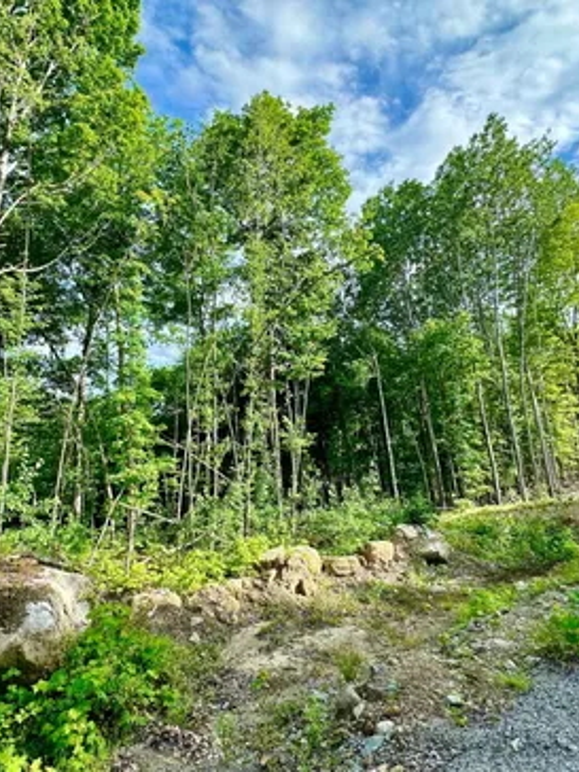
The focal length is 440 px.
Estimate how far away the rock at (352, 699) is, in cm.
317.6
